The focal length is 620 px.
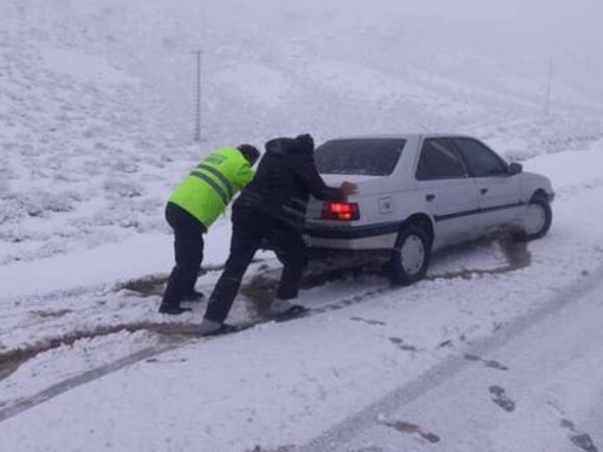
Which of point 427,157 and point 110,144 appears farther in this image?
point 110,144

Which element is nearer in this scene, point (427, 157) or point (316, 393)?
point (316, 393)

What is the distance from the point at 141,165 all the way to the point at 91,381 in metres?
11.8

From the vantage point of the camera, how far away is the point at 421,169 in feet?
20.3

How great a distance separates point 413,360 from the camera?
433 cm

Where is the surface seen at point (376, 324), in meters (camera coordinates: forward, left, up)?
(5.03, -0.61, -0.80)

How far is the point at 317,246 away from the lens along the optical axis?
5643 mm

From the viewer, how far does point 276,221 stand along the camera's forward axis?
16.5 ft

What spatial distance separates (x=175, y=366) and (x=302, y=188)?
173cm

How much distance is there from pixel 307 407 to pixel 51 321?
285cm

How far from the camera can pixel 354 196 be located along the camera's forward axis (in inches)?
215

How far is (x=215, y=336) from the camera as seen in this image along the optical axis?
16.3 feet

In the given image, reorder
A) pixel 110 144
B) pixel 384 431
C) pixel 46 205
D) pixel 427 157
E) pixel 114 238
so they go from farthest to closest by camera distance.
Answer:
1. pixel 110 144
2. pixel 46 205
3. pixel 114 238
4. pixel 427 157
5. pixel 384 431

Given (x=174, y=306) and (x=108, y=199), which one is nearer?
(x=174, y=306)

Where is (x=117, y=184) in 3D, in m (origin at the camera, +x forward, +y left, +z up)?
(12.58, 3.60, 0.83)

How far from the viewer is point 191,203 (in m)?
5.22

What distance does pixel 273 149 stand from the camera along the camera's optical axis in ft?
16.5

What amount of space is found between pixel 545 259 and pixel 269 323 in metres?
3.48

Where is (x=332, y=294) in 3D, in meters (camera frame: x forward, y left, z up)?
(5.92, -0.29, -0.66)

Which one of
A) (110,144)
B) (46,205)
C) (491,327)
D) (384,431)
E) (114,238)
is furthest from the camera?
(110,144)

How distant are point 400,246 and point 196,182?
6.55 ft

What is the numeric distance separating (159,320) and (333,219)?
5.64 ft

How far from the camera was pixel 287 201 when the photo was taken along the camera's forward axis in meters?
5.09
